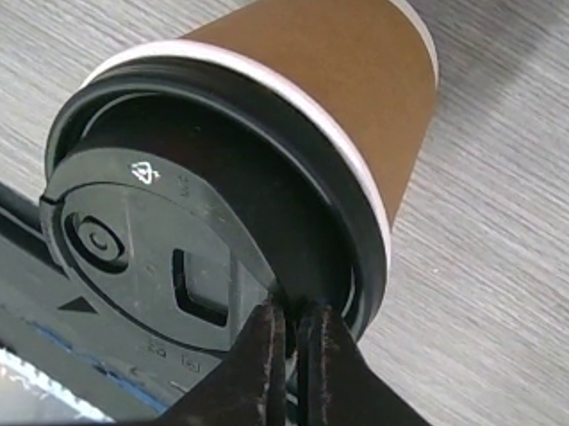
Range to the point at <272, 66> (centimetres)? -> Approx. 14.8 centimetres
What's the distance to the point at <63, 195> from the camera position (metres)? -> Approx. 0.159 metres
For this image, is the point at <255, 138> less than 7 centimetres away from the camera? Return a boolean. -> False
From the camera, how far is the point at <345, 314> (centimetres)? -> Approx. 15.5 centimetres
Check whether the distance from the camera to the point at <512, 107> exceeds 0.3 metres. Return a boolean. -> False
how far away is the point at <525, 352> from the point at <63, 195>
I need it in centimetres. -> Approx. 19.7 centimetres
